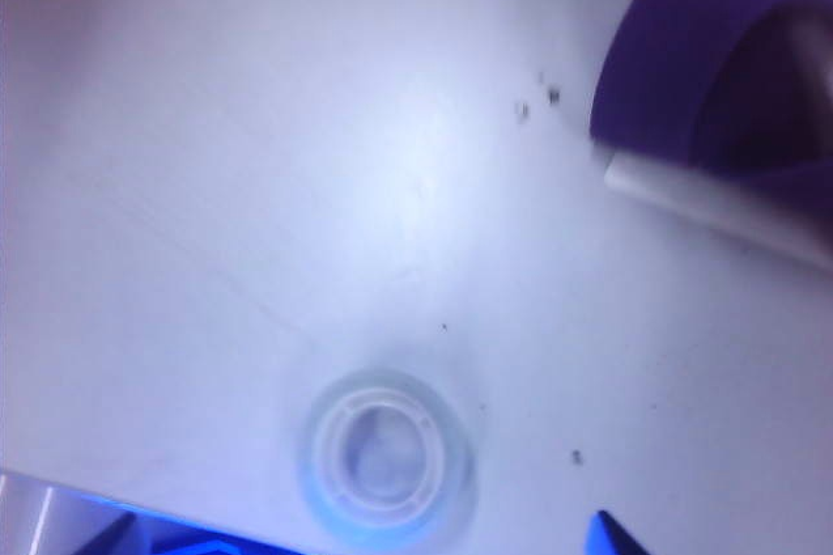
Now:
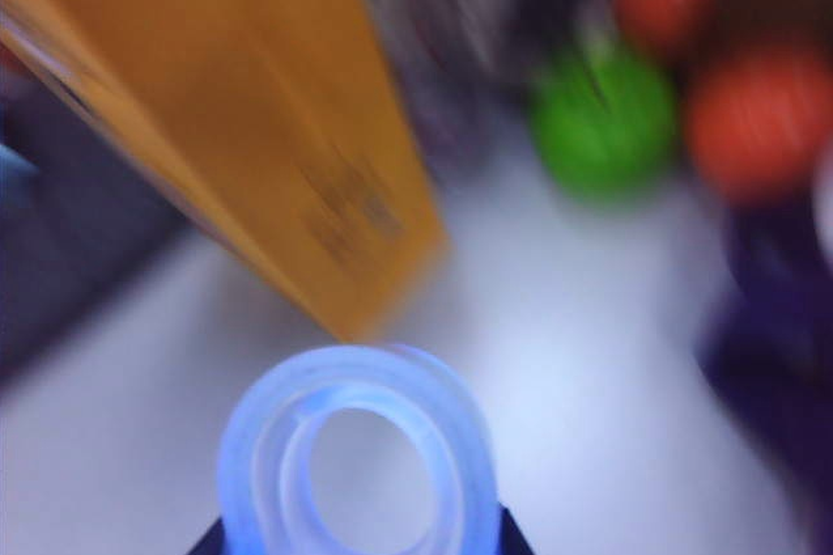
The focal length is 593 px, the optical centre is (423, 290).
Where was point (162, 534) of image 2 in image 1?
out of view
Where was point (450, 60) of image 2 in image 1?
out of view
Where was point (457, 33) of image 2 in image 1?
out of view
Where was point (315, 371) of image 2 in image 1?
moved
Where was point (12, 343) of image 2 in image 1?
out of view
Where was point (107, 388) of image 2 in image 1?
out of view
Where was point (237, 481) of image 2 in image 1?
moved
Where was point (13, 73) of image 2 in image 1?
out of view
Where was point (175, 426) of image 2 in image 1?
out of view
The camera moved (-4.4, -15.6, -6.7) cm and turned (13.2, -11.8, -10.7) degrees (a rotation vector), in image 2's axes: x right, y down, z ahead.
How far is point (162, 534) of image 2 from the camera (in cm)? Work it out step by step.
Match in image 1: out of view, so can't triangulate
Depth by eye ≈ 35.1 cm
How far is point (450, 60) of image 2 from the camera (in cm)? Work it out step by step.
Match in image 1: out of view, so can't triangulate
Depth by eye ≈ 35.2 cm
